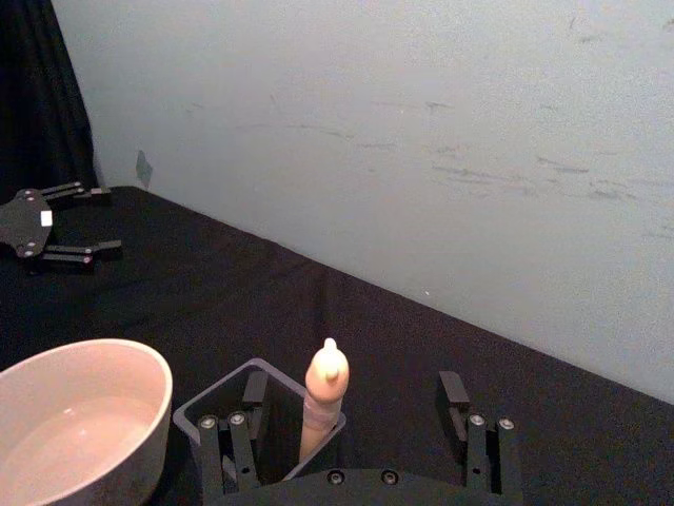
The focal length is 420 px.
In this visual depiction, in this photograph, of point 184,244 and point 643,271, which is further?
point 184,244

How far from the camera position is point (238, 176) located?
626 mm

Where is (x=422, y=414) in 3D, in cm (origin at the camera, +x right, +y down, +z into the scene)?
(7.3, 13.3, 34.1)

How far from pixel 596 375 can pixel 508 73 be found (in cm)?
27.8

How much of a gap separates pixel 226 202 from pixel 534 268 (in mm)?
469

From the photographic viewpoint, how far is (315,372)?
16.2 centimetres

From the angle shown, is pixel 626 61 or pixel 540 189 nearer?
pixel 626 61

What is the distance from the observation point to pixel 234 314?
1.505 ft

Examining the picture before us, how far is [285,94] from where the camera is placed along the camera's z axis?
0.51 meters

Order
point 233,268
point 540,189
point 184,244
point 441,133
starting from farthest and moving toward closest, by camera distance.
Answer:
point 184,244 → point 233,268 → point 441,133 → point 540,189

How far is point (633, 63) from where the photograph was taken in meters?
0.29

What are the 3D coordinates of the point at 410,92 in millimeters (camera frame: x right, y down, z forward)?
(74, -157, 403)

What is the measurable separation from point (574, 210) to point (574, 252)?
38 millimetres

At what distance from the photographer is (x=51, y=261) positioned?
34.7 centimetres

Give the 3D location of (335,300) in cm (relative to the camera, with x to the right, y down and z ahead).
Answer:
(0.1, 5.5, 48.3)

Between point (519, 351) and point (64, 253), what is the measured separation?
1.394 ft

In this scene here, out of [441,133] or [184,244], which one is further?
[184,244]

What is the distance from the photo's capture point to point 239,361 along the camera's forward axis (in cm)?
39.4

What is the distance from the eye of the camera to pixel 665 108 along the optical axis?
288 mm

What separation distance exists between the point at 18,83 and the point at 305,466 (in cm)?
99.2

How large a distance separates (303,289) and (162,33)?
1.470ft

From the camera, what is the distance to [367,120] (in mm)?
447

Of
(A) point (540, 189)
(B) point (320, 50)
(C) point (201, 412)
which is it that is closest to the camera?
(C) point (201, 412)
